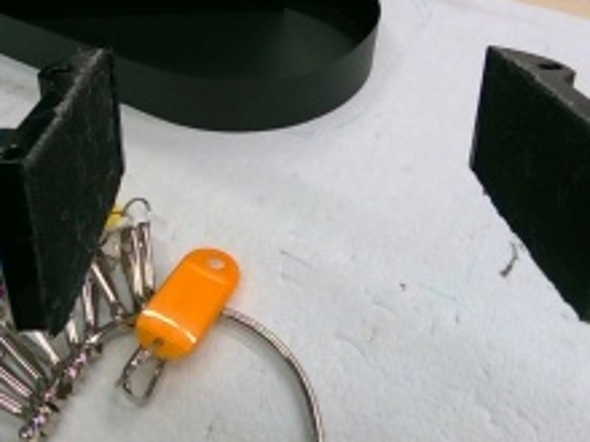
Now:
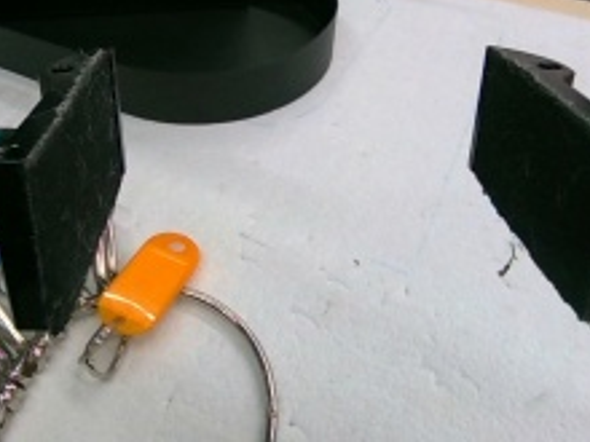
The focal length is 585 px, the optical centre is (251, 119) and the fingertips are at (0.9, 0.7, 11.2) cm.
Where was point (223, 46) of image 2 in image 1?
[259, 51]
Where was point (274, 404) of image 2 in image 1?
[320, 438]
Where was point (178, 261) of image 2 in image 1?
[217, 279]
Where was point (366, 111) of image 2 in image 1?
[408, 122]
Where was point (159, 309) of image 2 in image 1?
[199, 330]
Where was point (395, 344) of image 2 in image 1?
[446, 377]
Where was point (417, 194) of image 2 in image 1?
[464, 213]
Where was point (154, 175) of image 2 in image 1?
[189, 185]
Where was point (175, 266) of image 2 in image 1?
[215, 284]
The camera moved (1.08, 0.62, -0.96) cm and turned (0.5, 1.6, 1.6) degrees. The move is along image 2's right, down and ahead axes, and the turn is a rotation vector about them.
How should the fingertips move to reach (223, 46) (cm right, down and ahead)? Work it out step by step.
In image 1: (259, 51)
Lens distortion: small
Corrected for the turn = (259, 51) rotated by (-0.5, -1.6, -1.6) degrees = (241, 56)
Disparity in x = 241 - 223 = 18 px
Pixels from centre = 241 - 251 = -10 px
Depth = (focal length · move right - pixels from centre · move ahead) / disparity = (585 · 1.08 - (-10) · (-0.96)) / 18 = (631.8 - 9.6) / 18 = 622.2 / 18 = 34.6 cm
Right of the camera = (x - centre x) · depth / focal length = (223 - 251) · 34.6 / 585 = -1.7 cm
Down from the camera = (y - centre y) · depth / focal length = (46 - 119) · 34.6 / 585 = -4.3 cm
From the fingertips = (right, down, depth) - fingertips = (-1.7, -4.3, 34.6) - (0.9, 0.7, 11.2) = (-2.6, -5.0, 23.4) cm
If I closed now, would that point be between the fingertips? no
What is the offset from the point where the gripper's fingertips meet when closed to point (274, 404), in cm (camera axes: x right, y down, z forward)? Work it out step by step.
In image 1: (320, 438)
Lens distortion: small
Corrected for the turn = (320, 438) rotated by (-0.5, -1.6, -1.6) degrees = (313, 442)
Disparity in x = 313 - 274 = 39 px
Pixels from centre = 313 - 251 = 62 px
Depth = (focal length · move right - pixels from centre · move ahead) / disparity = (585 · 1.08 - 62 · (-0.96)) / 39 = (631.8 - (-59.52)) / 39 = 691.32 / 39 = 17.7 cm
Right of the camera = (x - centre x) · depth / focal length = (274 - 251) · 17.7 / 585 = 0.7 cm
Down from the camera = (y - centre y) · depth / focal length = (404 - 119) · 17.7 / 585 = 8.6 cm
From the fingertips = (right, down, depth) - fingertips = (0.7, 8.6, 17.7) - (0.9, 0.7, 11.2) = (-0.2, 7.9, 6.5) cm
If I closed now, would that point be between the fingertips? no
